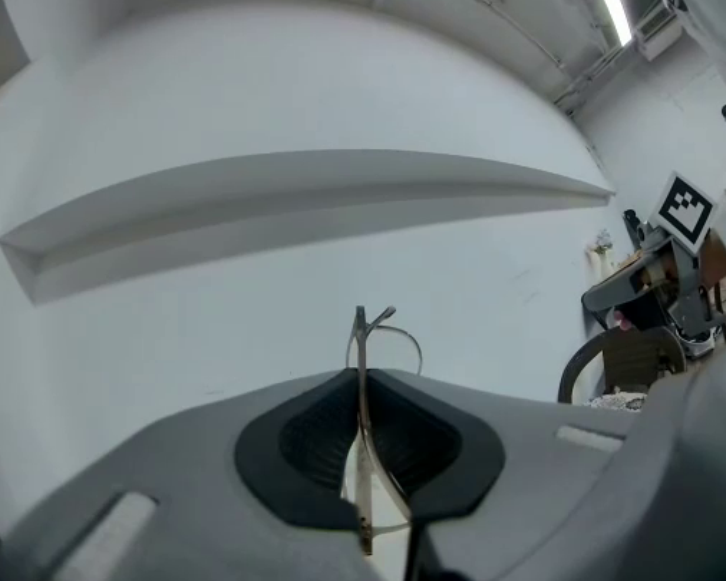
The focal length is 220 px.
Prompt: distance from the surface at x=201, y=177 to the surface at x=175, y=293 in inches?
Response: 10.7 in

Prompt: Guess how far the surface at x=201, y=177 is from the lens. [inches]
Response: 14.2 in

Prompt: How far does the surface at x=210, y=139 lie from the point of view of this shot in inches?
Response: 13.1 in

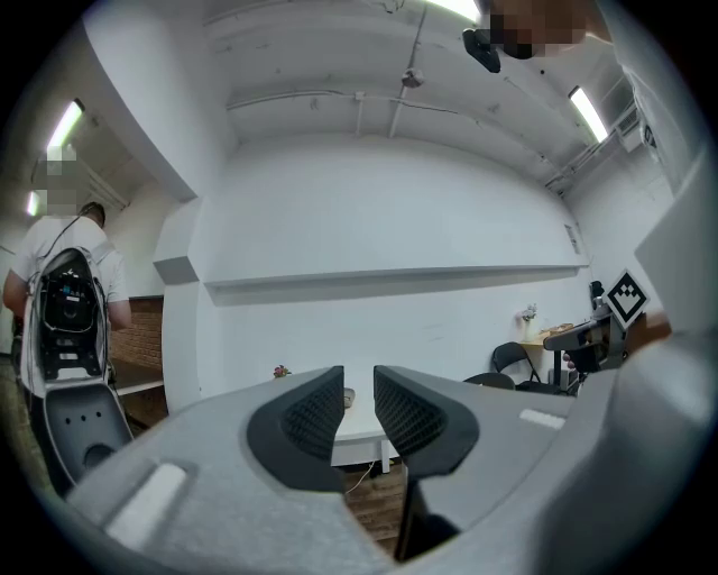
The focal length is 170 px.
Prompt: distance from the case @ x=349, y=396 to the surface at x=296, y=359 in inches?
Response: 20.3 in

Prompt: Guess how far the case @ x=349, y=396 is from the lens. [inches]
Response: 29.6 in

Prompt: How far does the surface at x=264, y=311 lie from the point of view of this shot in inches?
Response: 45.2 in

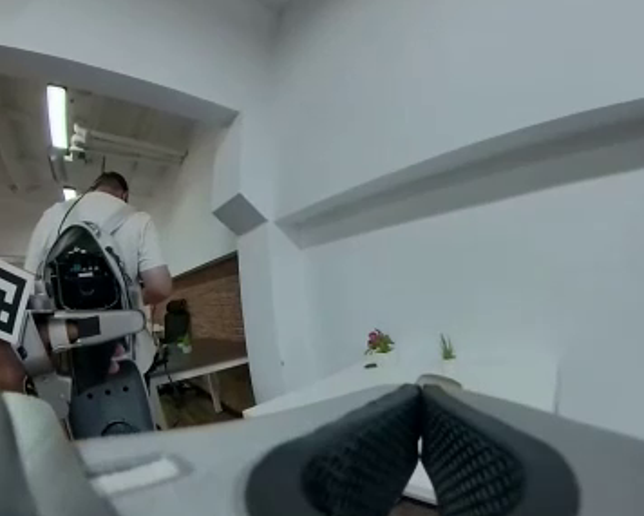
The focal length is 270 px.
Prompt: distance from the surface at x=536, y=154 to the surface at x=384, y=181 in inches?
Response: 22.9 in

Prompt: Guess how far the surface at x=333, y=149 is from the lens. [inches]
Response: 46.8 in

Prompt: How far does the surface at x=384, y=181 lie from the point of view of this shot in inches?
Response: 41.0 in

